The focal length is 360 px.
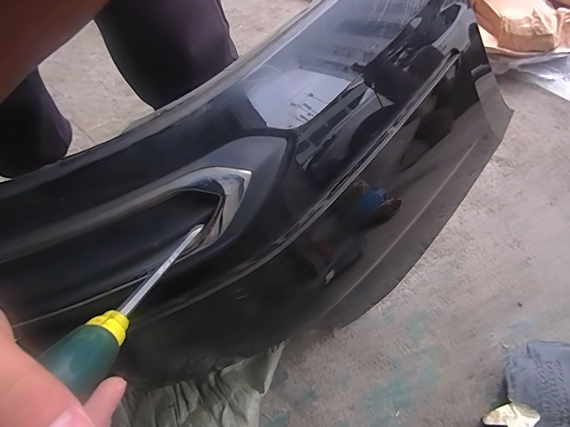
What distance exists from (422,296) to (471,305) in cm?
10.1

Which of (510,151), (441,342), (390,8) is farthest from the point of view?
(510,151)

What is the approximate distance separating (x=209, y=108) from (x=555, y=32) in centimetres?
119.4

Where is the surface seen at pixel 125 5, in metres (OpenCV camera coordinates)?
(-0.169, -0.223, 0.421)

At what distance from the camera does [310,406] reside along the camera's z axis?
646 mm

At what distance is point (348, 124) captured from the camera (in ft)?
3.627

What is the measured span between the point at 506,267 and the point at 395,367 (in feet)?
1.150

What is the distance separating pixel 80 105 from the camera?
1.150 m

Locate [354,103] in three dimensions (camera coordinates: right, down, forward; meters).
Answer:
(0.215, -0.335, 1.102)

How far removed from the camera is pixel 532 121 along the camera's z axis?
1.014m

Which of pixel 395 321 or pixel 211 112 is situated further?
pixel 395 321

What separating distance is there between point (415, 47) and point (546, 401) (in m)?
1.172

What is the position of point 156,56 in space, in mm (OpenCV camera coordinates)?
(-143, -178, 437)

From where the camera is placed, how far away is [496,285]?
74.0cm

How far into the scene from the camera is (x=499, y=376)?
63.0cm

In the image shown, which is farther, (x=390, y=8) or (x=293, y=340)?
(x=293, y=340)

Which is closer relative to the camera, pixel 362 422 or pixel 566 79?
pixel 362 422

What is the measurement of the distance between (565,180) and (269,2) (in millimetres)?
1239

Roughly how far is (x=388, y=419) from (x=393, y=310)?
0.204 meters

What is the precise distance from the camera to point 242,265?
399mm

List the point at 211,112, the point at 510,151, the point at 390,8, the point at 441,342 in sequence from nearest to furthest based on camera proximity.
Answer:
the point at 211,112 → the point at 390,8 → the point at 441,342 → the point at 510,151

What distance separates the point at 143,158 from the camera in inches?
13.60

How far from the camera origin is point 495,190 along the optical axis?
89.2 cm
